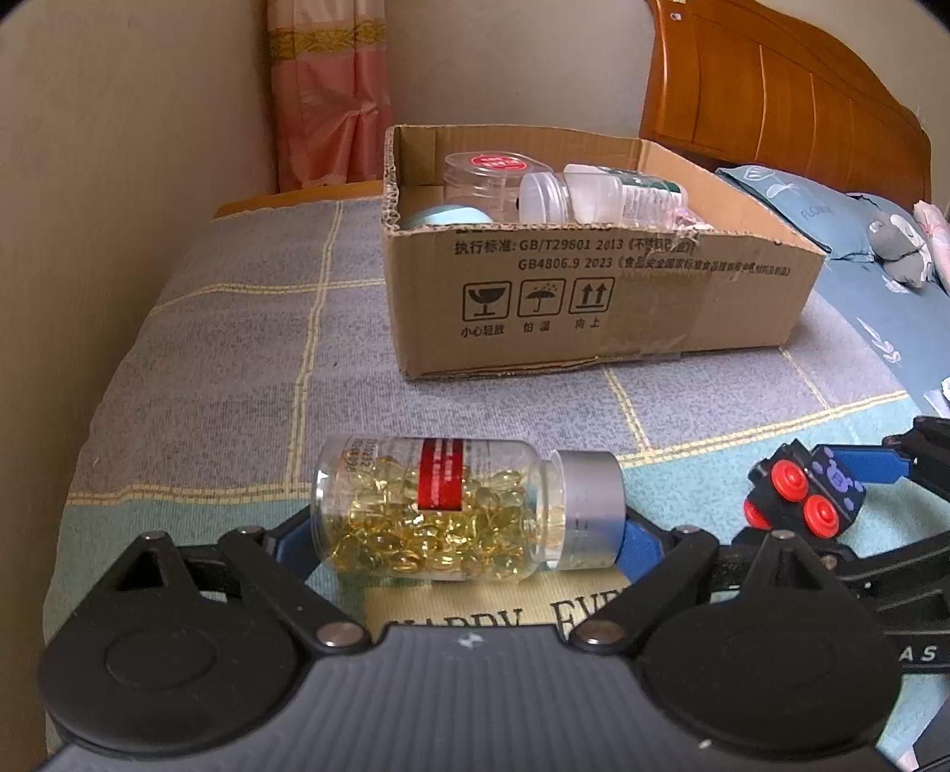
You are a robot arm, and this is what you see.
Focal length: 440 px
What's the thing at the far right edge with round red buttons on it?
It's a small dark cube with round red buttons, held at the tip of another black gripper.
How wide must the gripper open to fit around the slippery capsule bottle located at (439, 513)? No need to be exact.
4 centimeters.
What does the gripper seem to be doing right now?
It seems to be gripping an item lying on its side, perhaps to pick it up or move it into the box.
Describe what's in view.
A black gripper holds a clear bottle of yellow capsules above a cloth-covered surface, with an open cardboard box of containers behind it and a wooden headboard and blue pillows at the back right.
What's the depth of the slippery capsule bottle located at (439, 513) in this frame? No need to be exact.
12 centimeters.
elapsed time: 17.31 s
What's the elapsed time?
17.31 s
